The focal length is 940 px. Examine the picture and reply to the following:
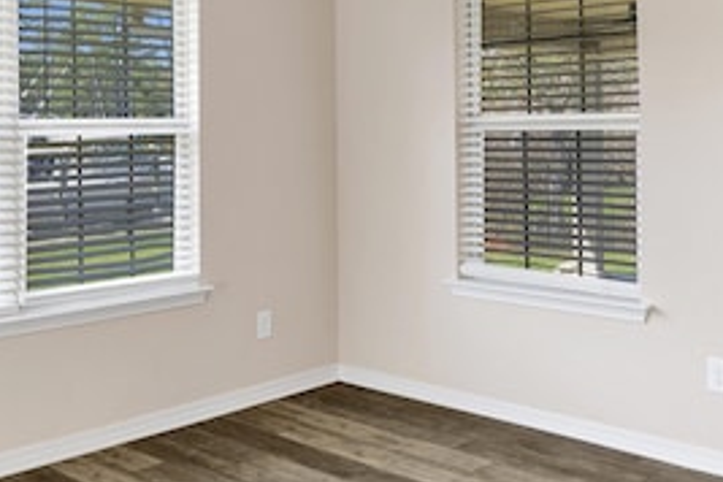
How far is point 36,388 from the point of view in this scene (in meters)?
3.76

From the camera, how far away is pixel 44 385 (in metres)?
3.78

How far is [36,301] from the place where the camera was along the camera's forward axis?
371 cm

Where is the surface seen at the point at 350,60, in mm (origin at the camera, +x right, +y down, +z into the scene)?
(-62, -957, 4905)

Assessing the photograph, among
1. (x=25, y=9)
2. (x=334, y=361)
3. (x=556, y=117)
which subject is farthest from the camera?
(x=334, y=361)

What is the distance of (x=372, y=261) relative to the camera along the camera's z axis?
16.3 feet

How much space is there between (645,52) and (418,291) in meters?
1.60

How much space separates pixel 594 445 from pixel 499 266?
0.87 metres

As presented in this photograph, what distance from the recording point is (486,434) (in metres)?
4.32

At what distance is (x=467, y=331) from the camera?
182 inches

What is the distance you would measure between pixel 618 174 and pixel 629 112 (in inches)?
10.6

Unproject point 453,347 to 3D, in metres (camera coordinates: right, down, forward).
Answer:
(0.43, 0.50, 4.68)

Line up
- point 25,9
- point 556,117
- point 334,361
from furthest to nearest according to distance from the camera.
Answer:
point 334,361 → point 556,117 → point 25,9

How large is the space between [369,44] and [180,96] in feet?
3.65

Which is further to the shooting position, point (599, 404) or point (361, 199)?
point (361, 199)

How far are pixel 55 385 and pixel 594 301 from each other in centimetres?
229

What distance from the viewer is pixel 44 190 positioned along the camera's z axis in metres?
3.74

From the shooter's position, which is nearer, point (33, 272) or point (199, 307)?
point (33, 272)

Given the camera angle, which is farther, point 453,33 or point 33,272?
point 453,33

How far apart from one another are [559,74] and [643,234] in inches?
31.1

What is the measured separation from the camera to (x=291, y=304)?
486cm

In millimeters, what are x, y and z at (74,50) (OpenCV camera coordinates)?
(-1214, -805, 3794)

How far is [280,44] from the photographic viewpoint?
15.3 feet
